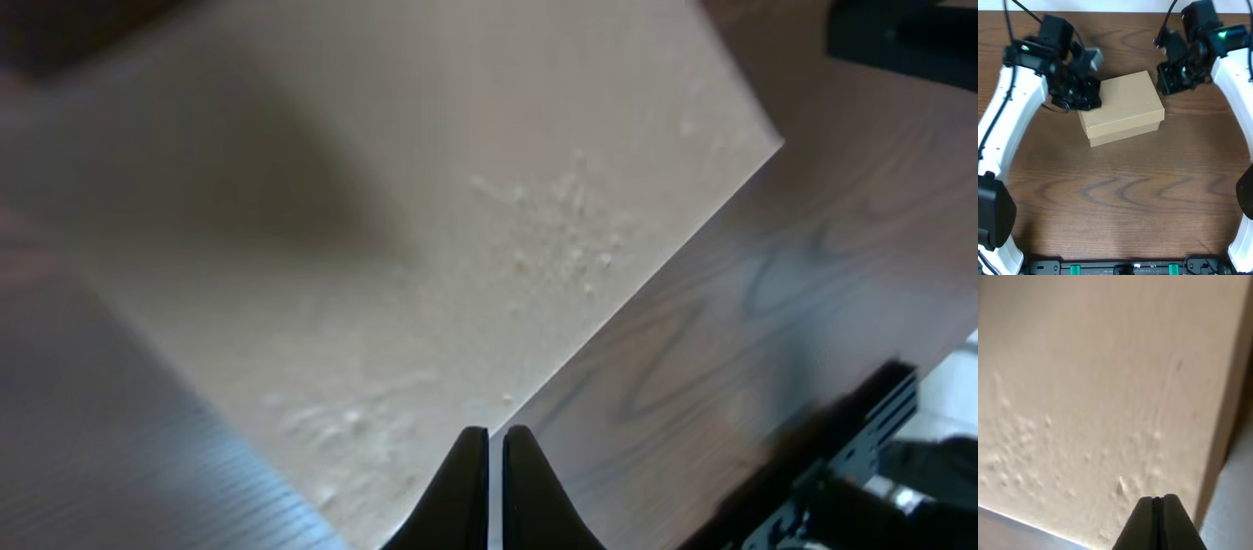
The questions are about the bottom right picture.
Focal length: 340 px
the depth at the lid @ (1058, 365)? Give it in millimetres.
about 164 mm
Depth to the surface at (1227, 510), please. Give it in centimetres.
about 25 cm
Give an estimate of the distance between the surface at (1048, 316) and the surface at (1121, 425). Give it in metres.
about 0.06 m
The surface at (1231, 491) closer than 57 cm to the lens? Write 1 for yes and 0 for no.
1
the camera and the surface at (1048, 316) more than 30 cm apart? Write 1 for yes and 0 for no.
0
